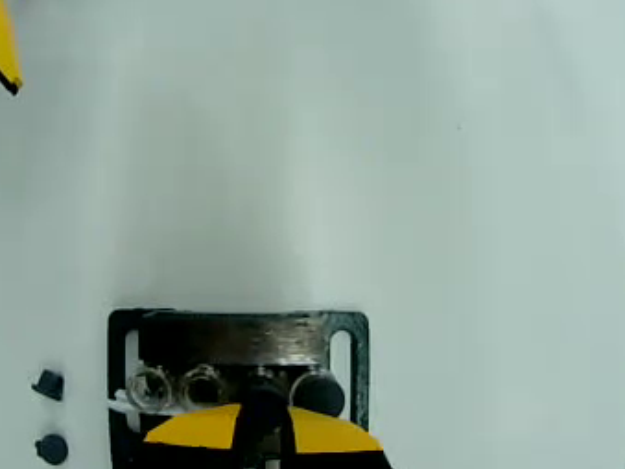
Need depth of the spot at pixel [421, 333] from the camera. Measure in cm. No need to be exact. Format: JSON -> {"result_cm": 21}
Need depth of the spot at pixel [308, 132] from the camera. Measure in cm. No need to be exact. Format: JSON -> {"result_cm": 23}
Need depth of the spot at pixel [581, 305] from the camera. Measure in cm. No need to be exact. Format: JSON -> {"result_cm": 23}
